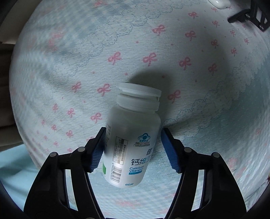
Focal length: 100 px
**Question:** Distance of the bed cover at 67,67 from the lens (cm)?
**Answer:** 11 centimetres.

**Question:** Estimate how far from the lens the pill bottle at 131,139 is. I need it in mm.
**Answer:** 76 millimetres.

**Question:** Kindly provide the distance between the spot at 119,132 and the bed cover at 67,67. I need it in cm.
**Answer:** 11 centimetres.

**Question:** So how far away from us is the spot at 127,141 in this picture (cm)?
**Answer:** 8 centimetres.

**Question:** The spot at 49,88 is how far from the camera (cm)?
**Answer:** 12 centimetres.

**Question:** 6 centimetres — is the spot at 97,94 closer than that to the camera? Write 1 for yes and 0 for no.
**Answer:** 0

